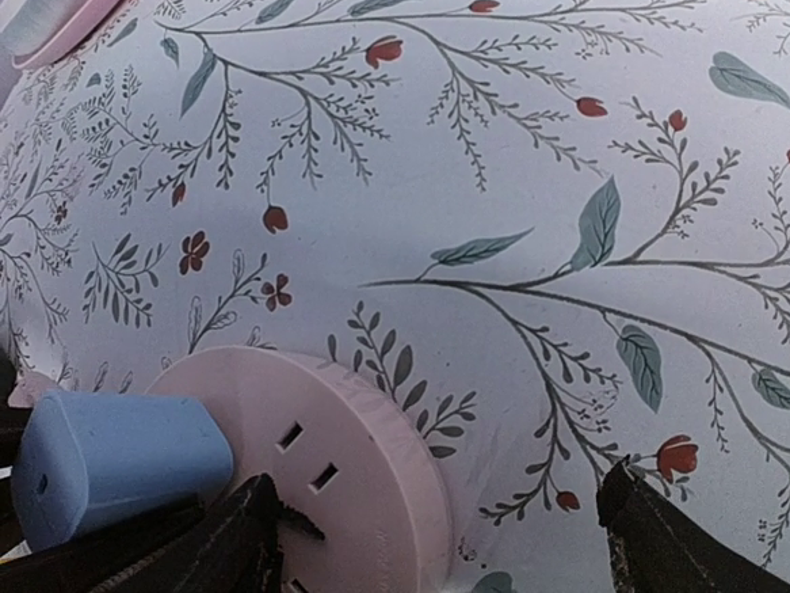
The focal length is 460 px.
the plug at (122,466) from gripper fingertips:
67 millimeters
